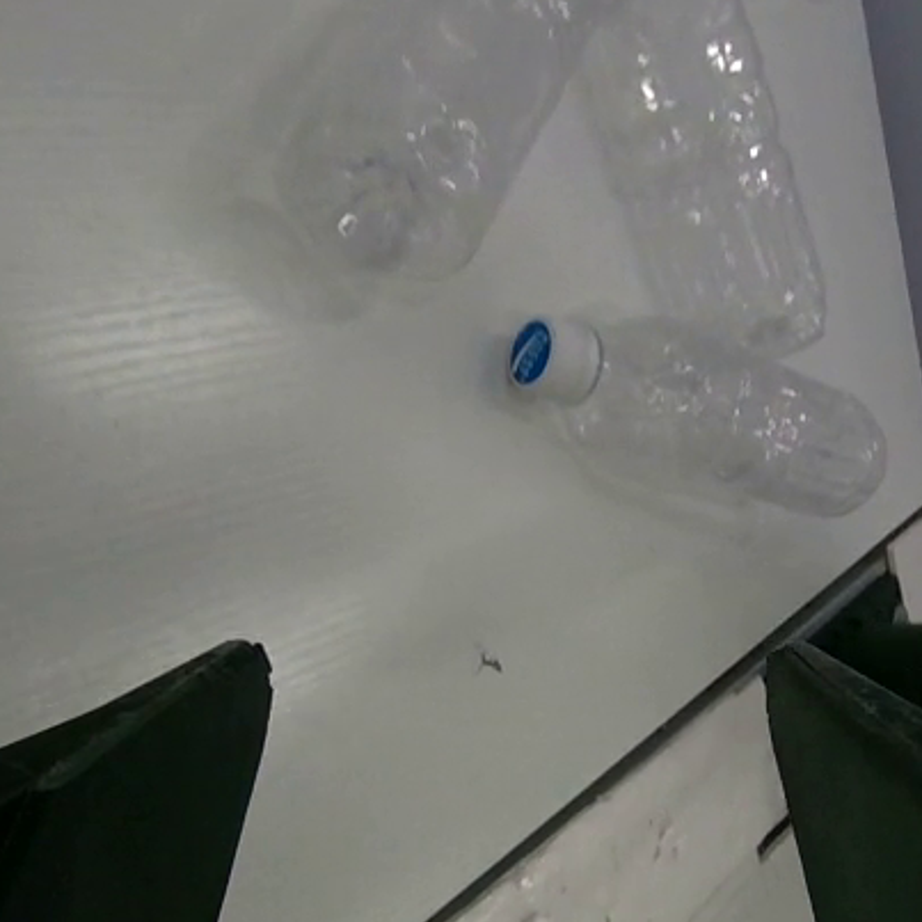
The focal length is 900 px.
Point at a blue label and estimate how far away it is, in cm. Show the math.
Location: (534, 342)
Edges: (530, 323), (530, 385)
Apparent size = 385 - 323 = 62 px
Actual size: about 2.5 cm
Depth = focal length * actual size / apparent size = 900 * 2.5 / 62 = 36.3 cm
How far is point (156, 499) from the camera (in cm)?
24.5
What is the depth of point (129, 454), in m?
0.24
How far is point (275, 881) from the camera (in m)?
0.27
